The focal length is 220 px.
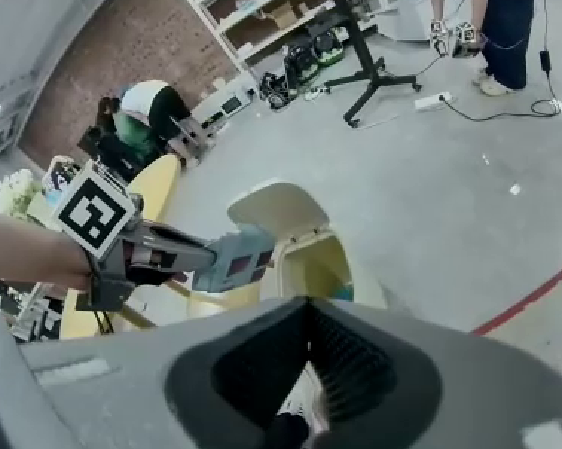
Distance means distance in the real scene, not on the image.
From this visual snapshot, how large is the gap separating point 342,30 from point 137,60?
2929 mm

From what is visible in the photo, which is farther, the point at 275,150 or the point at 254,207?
the point at 275,150

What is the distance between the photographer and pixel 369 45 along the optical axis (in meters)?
1.939

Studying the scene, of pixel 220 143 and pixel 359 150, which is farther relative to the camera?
pixel 220 143

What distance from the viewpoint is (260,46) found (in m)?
2.150

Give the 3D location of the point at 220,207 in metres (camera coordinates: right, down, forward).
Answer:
(-0.475, -0.128, 1.760)

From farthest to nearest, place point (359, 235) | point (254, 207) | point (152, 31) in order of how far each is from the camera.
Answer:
point (152, 31)
point (359, 235)
point (254, 207)

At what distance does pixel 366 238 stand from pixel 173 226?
1.828 metres

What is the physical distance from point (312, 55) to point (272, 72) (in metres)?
0.898

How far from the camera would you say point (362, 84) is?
157.1 cm

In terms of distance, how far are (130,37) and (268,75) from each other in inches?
90.54

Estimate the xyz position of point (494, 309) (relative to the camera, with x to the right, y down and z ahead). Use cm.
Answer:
(64.7, 29.8, 51.5)

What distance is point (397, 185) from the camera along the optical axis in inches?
37.21

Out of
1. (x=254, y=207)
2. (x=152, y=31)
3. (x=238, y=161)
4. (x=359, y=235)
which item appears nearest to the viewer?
(x=254, y=207)

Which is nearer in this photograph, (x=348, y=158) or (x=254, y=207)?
(x=254, y=207)

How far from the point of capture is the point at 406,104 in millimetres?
1156

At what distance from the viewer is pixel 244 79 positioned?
2893mm

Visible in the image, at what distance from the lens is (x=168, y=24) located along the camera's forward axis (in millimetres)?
2211

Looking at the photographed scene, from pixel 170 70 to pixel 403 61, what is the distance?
10.199ft

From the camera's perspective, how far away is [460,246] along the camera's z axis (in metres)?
0.670

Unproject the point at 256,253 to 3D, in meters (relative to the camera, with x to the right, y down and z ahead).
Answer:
(-0.040, 0.048, 0.374)

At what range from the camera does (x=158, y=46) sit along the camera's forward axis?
2.414m

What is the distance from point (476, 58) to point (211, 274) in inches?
79.18
